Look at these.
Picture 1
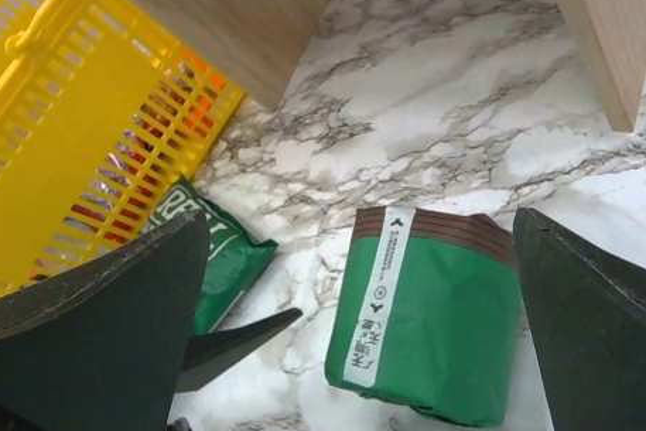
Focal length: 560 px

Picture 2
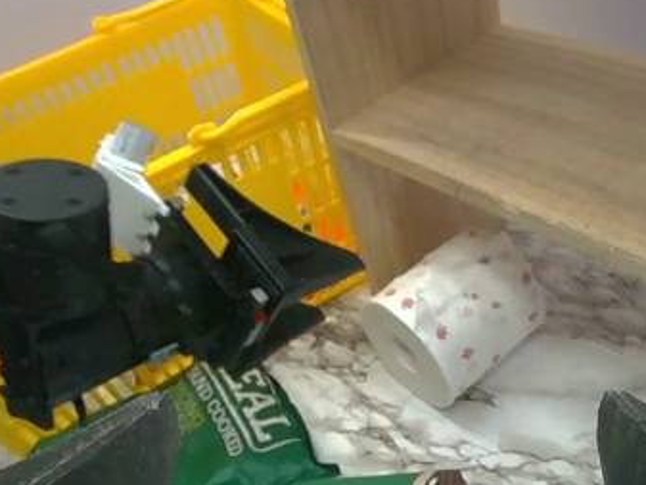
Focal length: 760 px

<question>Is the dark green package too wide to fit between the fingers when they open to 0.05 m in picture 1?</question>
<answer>Yes.</answer>
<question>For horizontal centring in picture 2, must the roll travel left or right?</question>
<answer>left</answer>
